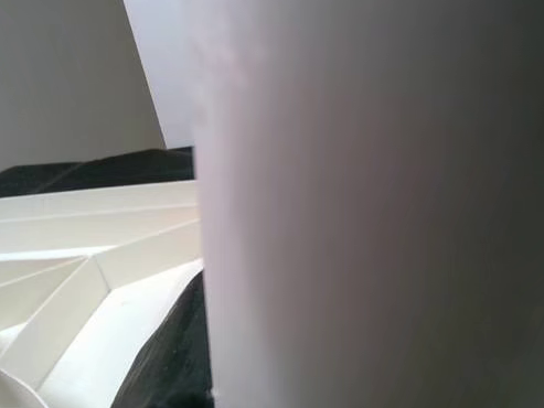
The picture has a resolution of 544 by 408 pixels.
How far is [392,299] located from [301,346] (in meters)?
0.015

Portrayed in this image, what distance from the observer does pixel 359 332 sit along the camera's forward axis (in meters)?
0.061

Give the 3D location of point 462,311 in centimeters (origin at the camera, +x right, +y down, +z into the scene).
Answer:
(2.6, 1.4, 5.8)

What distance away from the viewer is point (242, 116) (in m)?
0.057

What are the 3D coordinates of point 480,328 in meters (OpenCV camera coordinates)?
(0.028, 0.017, 0.059)

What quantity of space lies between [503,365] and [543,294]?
0.012 meters

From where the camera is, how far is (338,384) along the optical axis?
2.49 inches

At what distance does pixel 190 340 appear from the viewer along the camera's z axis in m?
0.073

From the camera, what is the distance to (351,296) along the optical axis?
60 mm

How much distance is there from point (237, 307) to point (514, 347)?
39 millimetres

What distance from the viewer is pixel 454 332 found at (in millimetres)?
59

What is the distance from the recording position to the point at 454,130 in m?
0.053

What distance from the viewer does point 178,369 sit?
0.069 meters

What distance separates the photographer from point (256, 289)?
62 mm

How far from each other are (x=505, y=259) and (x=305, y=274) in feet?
0.085

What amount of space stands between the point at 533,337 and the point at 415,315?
1.6cm

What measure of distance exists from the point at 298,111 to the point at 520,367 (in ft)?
0.155

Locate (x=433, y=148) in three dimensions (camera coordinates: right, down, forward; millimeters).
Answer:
(20, -7, 54)
